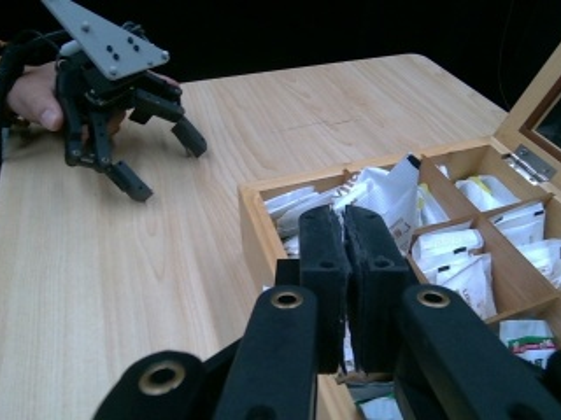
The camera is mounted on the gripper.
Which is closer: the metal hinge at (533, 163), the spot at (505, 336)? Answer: The spot at (505, 336)
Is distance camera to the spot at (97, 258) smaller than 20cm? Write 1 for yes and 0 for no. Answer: 0
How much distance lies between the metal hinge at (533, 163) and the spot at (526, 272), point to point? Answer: 11.4cm
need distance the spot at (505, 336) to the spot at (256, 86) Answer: 44.4cm
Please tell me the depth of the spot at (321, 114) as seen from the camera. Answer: 48.2cm
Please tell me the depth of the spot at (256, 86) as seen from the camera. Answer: 52.9cm
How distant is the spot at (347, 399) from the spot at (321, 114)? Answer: 37.6cm
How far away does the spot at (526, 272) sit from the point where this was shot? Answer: 22.5cm
